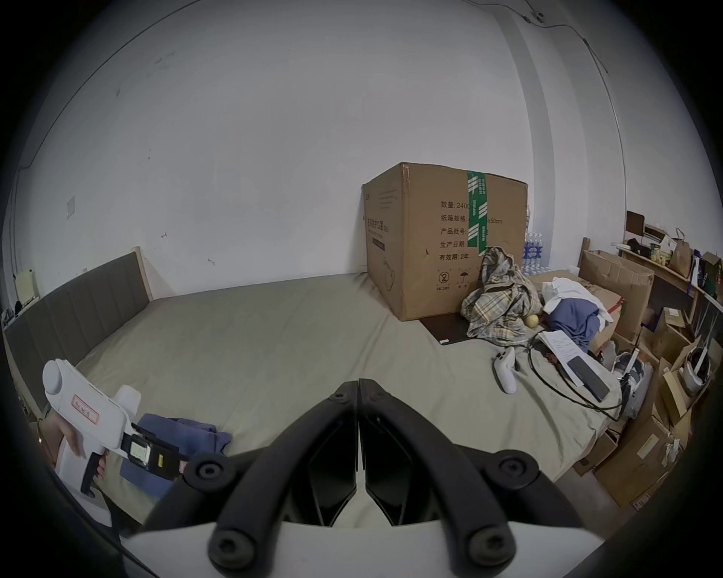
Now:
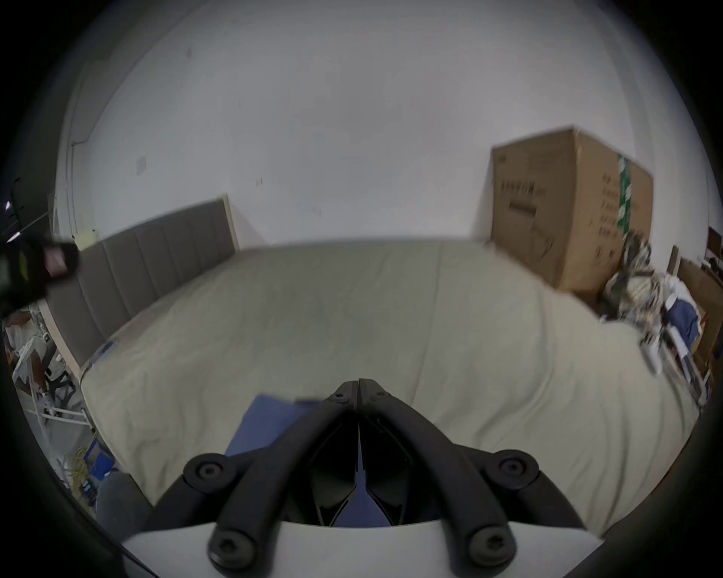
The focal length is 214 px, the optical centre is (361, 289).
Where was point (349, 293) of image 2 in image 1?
[221, 339]
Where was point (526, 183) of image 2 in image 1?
[378, 222]
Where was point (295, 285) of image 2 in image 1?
[188, 333]
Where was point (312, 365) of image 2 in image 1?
[186, 392]
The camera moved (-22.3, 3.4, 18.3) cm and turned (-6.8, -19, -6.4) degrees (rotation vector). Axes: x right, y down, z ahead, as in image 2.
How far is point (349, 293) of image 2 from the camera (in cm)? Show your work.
In image 1: (221, 339)
Lens distortion: too large to triangulate
Depth ≈ 56.6 cm
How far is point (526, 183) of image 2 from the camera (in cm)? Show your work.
In image 1: (378, 222)
Lens distortion: too large to triangulate
Depth ≈ 55.6 cm
